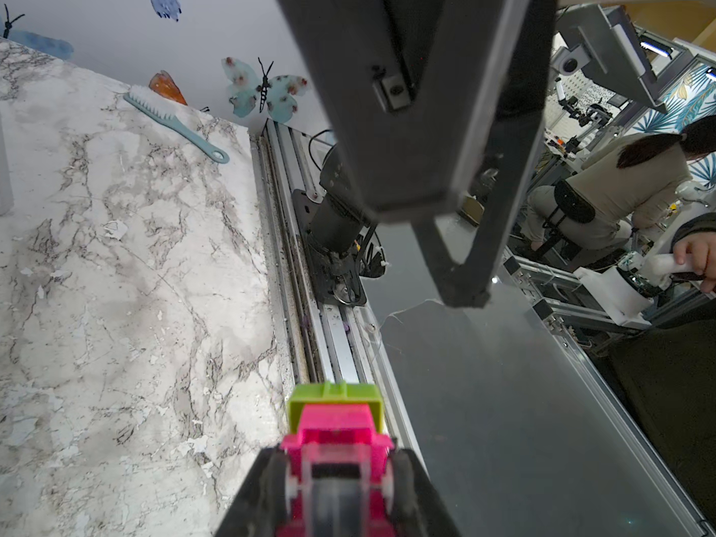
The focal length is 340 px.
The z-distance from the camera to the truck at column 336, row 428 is 0.08 meters.
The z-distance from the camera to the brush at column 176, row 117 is 0.49 meters.
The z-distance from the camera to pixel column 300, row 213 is 0.49 meters.
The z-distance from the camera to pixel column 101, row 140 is 0.38 meters.
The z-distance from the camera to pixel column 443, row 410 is 0.40 meters.
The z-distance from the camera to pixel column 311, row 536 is 0.07 meters.
